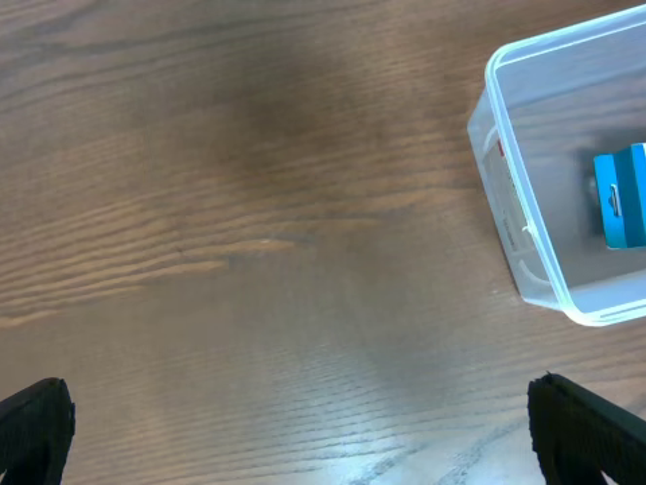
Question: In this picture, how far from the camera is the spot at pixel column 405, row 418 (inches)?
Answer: 14 inches.

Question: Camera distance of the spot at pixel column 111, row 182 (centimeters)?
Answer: 39 centimeters.

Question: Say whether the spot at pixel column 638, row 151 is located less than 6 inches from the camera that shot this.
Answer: No.

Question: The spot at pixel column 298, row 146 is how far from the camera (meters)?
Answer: 0.39 meters.

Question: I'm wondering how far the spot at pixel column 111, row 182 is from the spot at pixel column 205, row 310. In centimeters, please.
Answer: 15 centimeters.

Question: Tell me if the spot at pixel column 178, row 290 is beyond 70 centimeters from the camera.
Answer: No.

